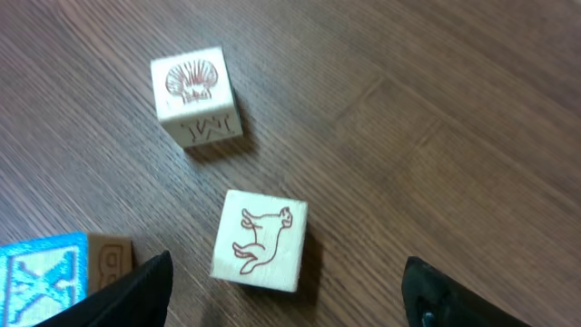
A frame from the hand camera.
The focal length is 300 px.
(1) If this photo were flipped left-to-right, on which side would the shell drawing appear, left or right?
Solution: right
(2) Which side of the shell drawing is the inner side, facing the blue-faced cube at (61, 267), in the image, right or left?
Solution: left
(3) If the image were flipped top-to-bottom, would the blue-faced cube at (61, 267) lie to the right or left of the horse cube at (263, 221)?
Solution: left
(4) Scanning this photo from top to bottom, which do you reach first, the shell drawing or the horse cube at (263, 221)?
Solution: the shell drawing
